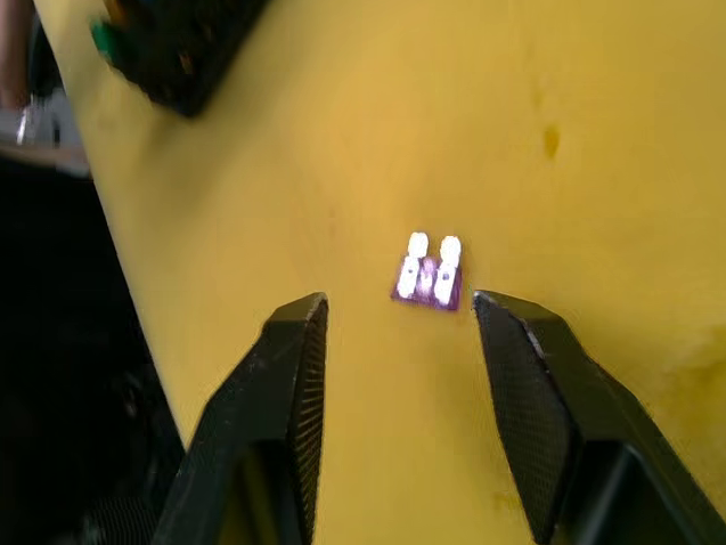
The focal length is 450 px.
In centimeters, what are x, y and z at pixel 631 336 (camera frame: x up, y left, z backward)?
(-1.2, -5.1, -8.4)

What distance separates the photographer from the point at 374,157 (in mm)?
131

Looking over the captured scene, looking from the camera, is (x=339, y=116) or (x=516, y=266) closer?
(x=516, y=266)

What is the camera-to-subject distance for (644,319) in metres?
0.083

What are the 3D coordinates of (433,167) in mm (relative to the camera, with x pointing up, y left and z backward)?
(28, -19, -118)

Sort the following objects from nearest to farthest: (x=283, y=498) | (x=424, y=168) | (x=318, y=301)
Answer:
(x=283, y=498), (x=318, y=301), (x=424, y=168)

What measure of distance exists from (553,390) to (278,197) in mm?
117

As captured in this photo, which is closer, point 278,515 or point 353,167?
point 278,515

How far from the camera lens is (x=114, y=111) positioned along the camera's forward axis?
251mm

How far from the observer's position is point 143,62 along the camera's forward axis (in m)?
0.166

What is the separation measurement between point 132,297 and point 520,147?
0.663 ft

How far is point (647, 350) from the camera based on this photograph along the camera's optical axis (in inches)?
3.25

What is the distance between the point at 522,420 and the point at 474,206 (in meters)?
0.054

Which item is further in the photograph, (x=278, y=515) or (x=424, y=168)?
(x=424, y=168)

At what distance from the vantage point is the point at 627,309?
0.278 feet

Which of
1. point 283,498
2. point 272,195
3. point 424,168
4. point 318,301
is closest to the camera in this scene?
point 283,498

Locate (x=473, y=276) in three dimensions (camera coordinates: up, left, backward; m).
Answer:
(-0.001, -0.027, -0.107)

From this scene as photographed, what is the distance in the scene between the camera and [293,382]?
0.065 metres

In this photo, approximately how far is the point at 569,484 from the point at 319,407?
0.040 meters

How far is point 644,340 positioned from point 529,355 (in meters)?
0.029

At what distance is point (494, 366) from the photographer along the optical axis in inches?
3.42

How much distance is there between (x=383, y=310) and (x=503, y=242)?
1.45 inches

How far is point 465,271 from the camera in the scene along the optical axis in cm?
10.9
